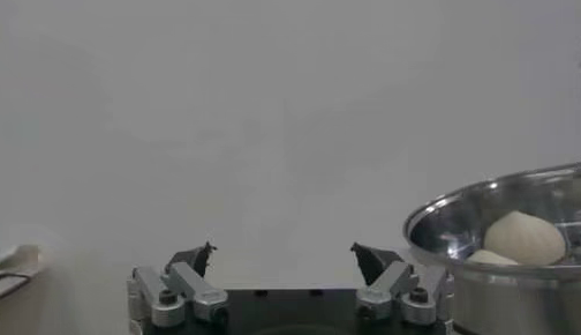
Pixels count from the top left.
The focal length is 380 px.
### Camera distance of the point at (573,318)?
It's about 27.9 centimetres away.

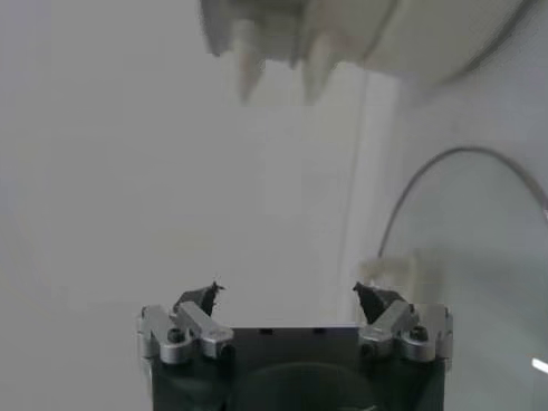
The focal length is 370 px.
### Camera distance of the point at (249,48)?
It's about 27.7 centimetres away.

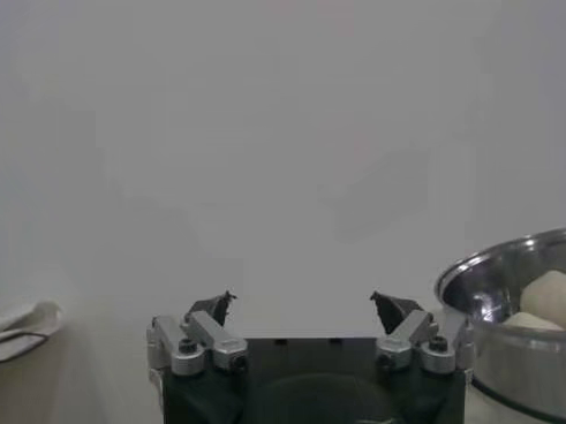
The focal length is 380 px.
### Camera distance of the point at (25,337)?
It's about 64.6 centimetres away.

